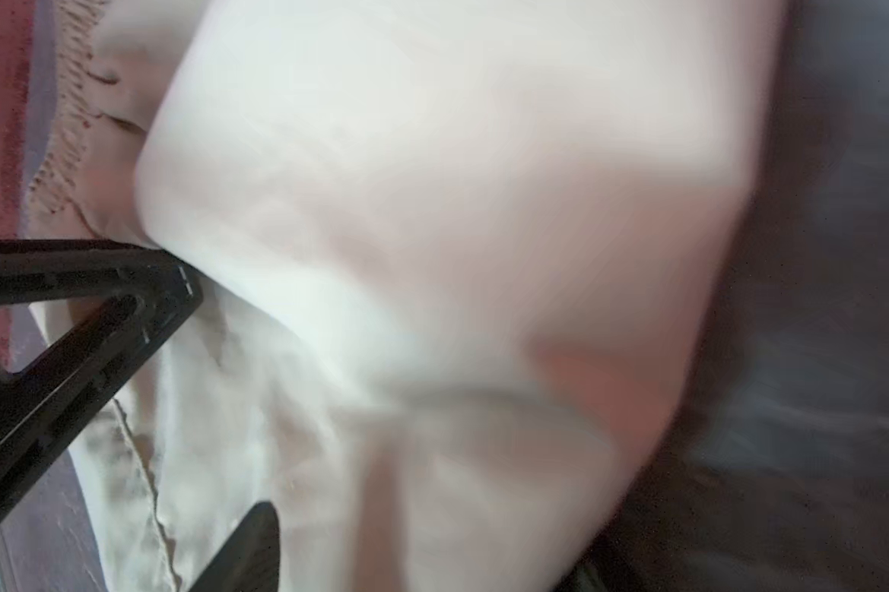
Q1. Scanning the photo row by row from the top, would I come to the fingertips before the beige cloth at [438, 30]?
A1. no

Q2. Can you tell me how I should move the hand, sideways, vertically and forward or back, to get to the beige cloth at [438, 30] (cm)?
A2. 0.6 cm right, 7.9 cm up, 2.2 cm forward

